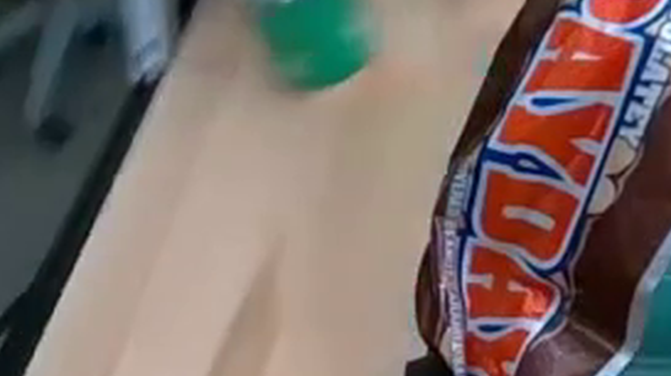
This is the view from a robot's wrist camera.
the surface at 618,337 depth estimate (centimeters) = 8.7
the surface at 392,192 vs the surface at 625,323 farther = surface at 392,192
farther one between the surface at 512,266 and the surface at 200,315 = surface at 200,315
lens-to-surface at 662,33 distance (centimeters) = 9.0
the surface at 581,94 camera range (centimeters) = 9.2
